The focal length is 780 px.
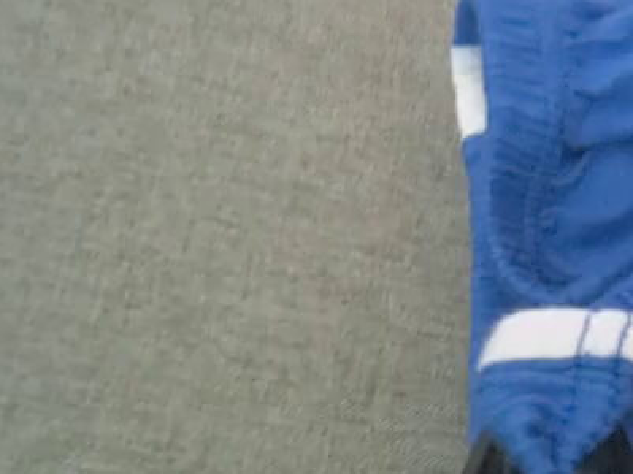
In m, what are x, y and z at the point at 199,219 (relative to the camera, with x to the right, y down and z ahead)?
(-0.022, -0.003, 0.169)

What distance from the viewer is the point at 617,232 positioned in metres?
0.148

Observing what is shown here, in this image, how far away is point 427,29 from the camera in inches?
7.89

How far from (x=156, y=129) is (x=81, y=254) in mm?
31

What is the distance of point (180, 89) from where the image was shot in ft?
0.610

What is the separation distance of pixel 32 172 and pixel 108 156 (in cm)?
1.4

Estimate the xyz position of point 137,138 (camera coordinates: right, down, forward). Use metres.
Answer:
(-0.034, -0.019, 0.179)

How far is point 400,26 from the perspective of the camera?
0.200 metres

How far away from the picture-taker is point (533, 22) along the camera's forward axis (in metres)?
0.166

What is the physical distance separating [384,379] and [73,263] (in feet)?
0.198

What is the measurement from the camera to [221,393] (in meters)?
0.152

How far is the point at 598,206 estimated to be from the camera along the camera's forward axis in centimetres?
15.1

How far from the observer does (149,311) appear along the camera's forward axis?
0.160 meters

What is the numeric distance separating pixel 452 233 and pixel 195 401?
0.060m

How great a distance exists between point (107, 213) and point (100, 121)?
0.071 feet

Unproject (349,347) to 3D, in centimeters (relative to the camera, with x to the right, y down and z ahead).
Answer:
(0.6, 2.1, 15.6)

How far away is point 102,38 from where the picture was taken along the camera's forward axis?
0.632ft
